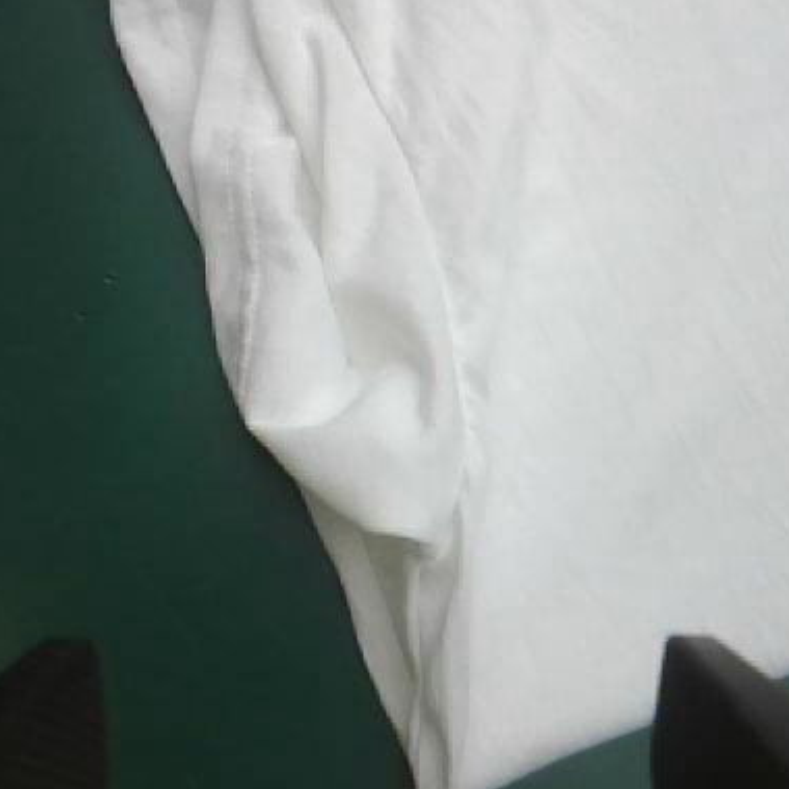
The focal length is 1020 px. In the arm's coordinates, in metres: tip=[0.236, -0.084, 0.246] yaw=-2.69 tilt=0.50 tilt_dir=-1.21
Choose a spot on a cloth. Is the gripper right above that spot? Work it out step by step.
Cloth: pixel (632, 304)
Going straight down, the gripper lands at: (356, 636)
Gap right in the picture ~ 0.085 m
Gap up in the picture ~ 0.094 m
Picture right, in the arm's axes = (cos(yaw), sin(yaw)) = (cos(-2.69), sin(-2.69)) = (-0.900, -0.436)
Picture up, in the arm's axes = (-sin(yaw), cos(yaw)) = (0.436, -0.900)
Move = gap right * picture right + gap up * picture up = 0.085 * (-0.900, -0.436) + 0.094 * (0.436, -0.900) = (-0.036, -0.122) m
Goal = tip + move = (0.236, -0.084) + (-0.036, -0.122) = (0.200, -0.206) m
Distance to move = sqrt((-0.036)**2 + (-0.122)**2) = 0.127 m
Lined up (within 0.02 m)? 0.127 >= 0.02, so no
